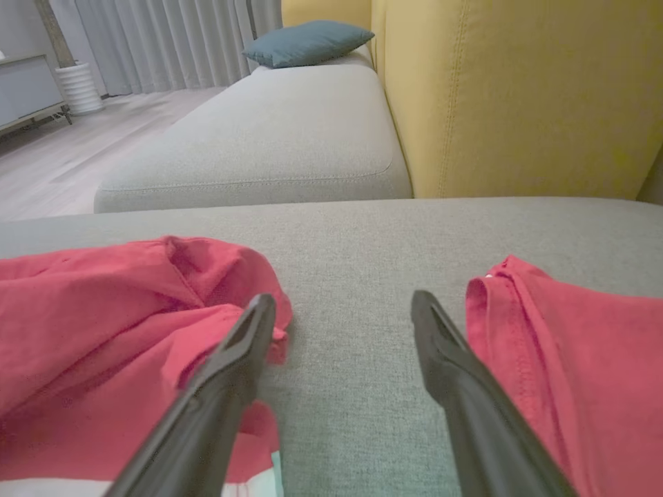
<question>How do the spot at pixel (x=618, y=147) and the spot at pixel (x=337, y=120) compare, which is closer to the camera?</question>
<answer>spot at pixel (x=618, y=147)</answer>
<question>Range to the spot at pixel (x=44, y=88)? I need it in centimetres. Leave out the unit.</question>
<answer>247.7</answer>
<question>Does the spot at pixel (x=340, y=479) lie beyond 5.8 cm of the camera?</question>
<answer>yep</answer>
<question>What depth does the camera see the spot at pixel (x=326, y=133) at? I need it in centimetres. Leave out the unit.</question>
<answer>63.9</answer>
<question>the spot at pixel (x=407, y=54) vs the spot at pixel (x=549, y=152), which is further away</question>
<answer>spot at pixel (x=407, y=54)</answer>
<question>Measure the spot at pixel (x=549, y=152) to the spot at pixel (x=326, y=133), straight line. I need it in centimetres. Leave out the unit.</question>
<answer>36.4</answer>
